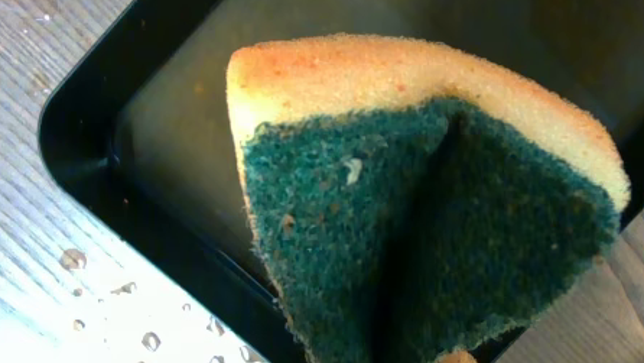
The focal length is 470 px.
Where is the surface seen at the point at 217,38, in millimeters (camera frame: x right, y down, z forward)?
(-43, -60, 204)

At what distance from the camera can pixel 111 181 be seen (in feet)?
0.655

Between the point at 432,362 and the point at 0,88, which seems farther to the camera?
the point at 0,88

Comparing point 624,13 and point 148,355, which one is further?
point 148,355

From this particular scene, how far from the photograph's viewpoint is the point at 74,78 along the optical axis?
171 mm

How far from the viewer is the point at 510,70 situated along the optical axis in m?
0.200

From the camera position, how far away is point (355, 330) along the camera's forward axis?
6.7cm

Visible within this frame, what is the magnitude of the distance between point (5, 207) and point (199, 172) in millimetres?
88

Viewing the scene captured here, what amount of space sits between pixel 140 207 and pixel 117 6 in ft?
0.281

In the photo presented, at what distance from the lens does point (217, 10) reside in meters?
0.202

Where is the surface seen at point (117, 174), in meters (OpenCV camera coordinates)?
(-0.085, -0.003, 0.206)

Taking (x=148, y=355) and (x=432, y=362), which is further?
(x=148, y=355)

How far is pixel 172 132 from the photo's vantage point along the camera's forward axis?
0.687ft

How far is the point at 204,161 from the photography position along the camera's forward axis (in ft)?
0.690

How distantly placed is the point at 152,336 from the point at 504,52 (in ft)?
0.672

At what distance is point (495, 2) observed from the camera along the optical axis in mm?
197

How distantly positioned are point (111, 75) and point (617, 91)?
0.694 ft

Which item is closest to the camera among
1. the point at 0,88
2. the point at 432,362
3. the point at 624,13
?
the point at 432,362

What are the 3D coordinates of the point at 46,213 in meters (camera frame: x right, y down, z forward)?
(-0.121, 0.014, 0.219)

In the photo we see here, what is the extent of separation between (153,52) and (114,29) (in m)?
0.027

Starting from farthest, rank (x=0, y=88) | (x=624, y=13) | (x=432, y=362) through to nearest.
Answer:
(x=0, y=88), (x=624, y=13), (x=432, y=362)

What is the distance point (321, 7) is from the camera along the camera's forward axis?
20.1cm

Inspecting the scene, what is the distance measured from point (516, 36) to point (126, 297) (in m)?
0.210
